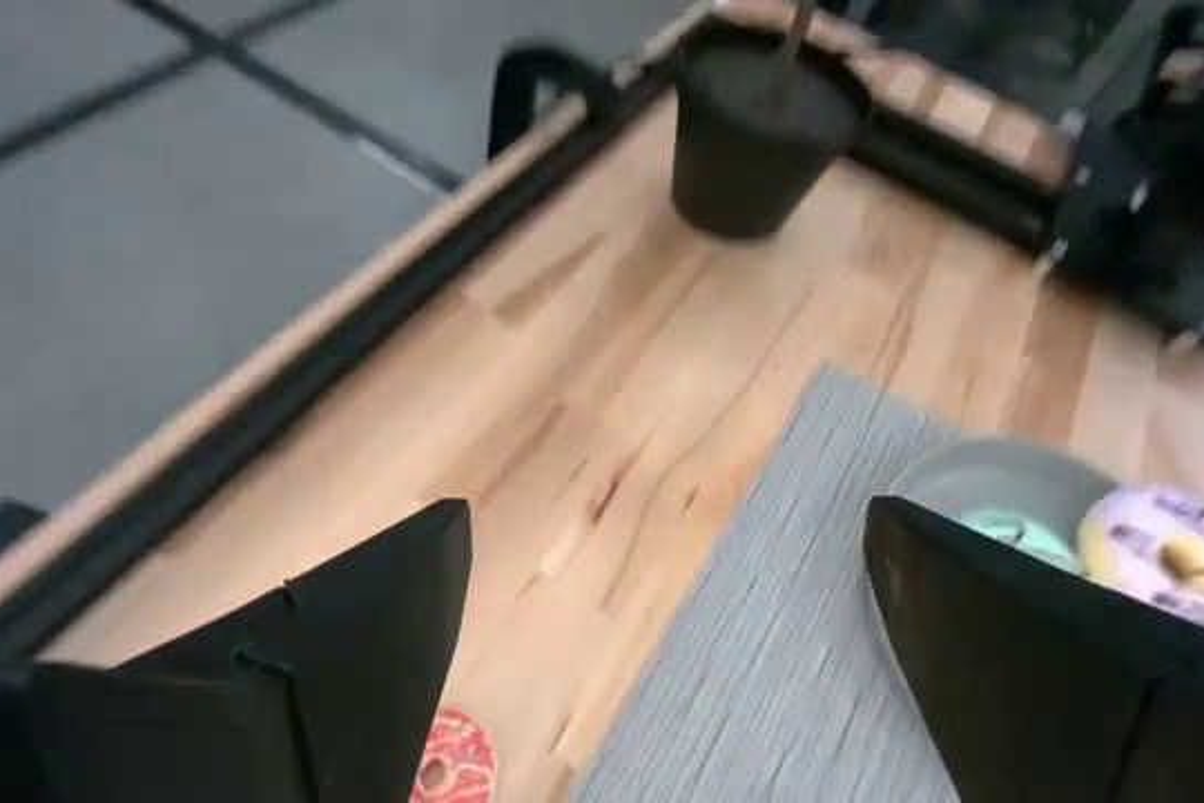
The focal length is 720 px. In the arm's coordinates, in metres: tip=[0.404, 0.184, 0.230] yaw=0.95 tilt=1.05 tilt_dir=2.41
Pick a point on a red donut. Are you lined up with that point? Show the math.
Red donut: at (453, 759)
Where the gripper would land if lowered straight down: below the picture
Gap right in the picture: about -0.035 m
Gap up in the picture: about 0.019 m
Picture right, in the arm's axes = (cos(yaw), sin(yaw)) = (cos(0.95), sin(0.95)) = (0.582, 0.813)
Picture up, in the arm's axes = (-sin(yaw), cos(yaw)) = (-0.813, 0.582)
Move = gap right * picture right + gap up * picture up = -0.035 * (0.582, 0.813) + 0.019 * (-0.813, 0.582) = (-0.036, -0.017) m
New position = tip + move = (0.404, 0.184) + (-0.036, -0.017) = (0.368, 0.167) m
Distance to move = sqrt((-0.036)^2 + (-0.017)^2) = 0.040 m
Lined up (within 0.02 m)? 0.040 >= 0.02, so no
